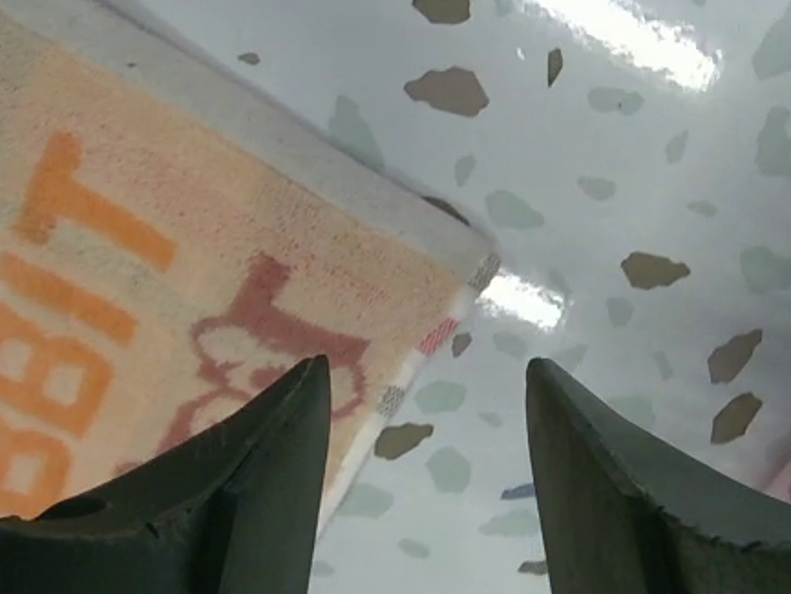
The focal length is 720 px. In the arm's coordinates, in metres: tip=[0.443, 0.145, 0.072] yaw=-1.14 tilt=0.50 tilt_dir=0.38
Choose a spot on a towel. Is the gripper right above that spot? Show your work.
Towel: at (95, 243)
Spot straight below the gripper: (422, 274)
Error right in the picture ~ -0.091 m
Error up in the picture ~ 0.010 m
Picture right, in the arm's axes = (cos(yaw), sin(yaw)) = (cos(-1.14), sin(-1.14)) = (0.418, -0.909)
Picture up, in the arm's axes = (-sin(yaw), cos(yaw)) = (0.909, 0.418)
Move = error right * picture right + error up * picture up = -0.091 * (0.418, -0.909) + 0.010 * (0.909, 0.418) = (-0.029, 0.087) m
New position = tip + move = (0.443, 0.145) + (-0.029, 0.087) = (0.414, 0.232) m
Distance to move = sqrt((-0.029)**2 + 0.087**2) = 0.092 m
Lined up (within 0.02 m)? 0.092 >= 0.02, so no
